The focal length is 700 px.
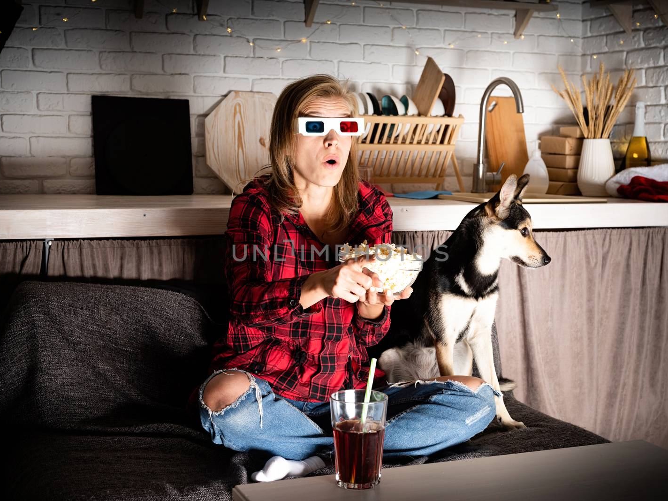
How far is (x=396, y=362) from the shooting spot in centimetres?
195

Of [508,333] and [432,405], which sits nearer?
[432,405]

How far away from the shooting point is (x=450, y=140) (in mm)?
2794

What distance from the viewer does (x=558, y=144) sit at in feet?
9.51

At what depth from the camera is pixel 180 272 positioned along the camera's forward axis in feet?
6.96

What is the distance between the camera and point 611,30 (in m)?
2.94

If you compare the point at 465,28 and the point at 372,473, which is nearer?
the point at 372,473

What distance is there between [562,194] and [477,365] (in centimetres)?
128

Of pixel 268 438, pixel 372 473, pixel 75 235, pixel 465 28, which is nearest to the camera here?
pixel 372 473

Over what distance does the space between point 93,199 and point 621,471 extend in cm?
182

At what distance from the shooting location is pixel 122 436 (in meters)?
1.64

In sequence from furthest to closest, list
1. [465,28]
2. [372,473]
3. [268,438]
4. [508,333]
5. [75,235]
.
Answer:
1. [465,28]
2. [508,333]
3. [75,235]
4. [268,438]
5. [372,473]

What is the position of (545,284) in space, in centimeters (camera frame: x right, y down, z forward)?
(75, 12, 248)

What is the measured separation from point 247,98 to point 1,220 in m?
1.05

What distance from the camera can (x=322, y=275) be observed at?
4.53 feet

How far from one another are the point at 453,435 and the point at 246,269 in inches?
24.0

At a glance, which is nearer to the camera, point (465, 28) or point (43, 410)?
point (43, 410)

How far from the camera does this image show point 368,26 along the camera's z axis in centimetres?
280

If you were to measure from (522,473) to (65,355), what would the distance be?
1201 millimetres

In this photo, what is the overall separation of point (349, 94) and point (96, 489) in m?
1.07

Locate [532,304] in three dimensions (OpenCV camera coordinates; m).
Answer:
(0.70, 0.19, 2.46)

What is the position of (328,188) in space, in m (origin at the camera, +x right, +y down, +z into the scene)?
(-0.01, -0.16, 1.79)

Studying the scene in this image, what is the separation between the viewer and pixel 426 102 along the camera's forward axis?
8.88ft
